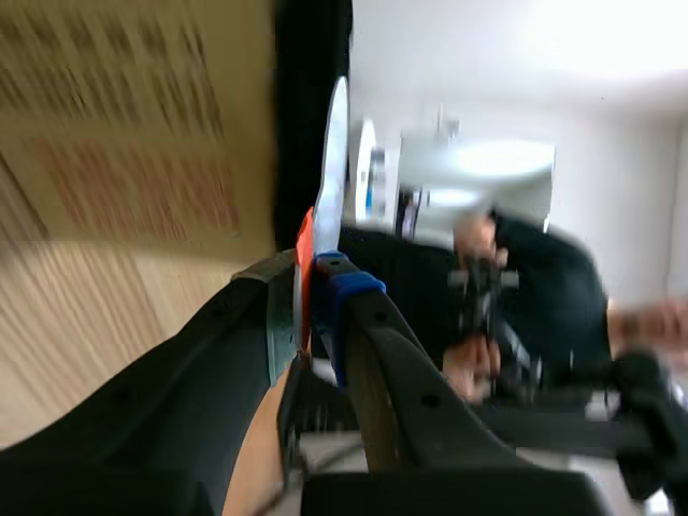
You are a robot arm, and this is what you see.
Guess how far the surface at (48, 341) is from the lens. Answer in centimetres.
17 centimetres.
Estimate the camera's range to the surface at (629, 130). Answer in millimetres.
2359 millimetres.
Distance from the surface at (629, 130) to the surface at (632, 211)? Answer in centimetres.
46 centimetres.
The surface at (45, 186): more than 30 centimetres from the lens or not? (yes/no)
No.
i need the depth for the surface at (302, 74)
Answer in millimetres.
109 millimetres.
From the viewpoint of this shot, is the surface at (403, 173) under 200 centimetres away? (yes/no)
No.
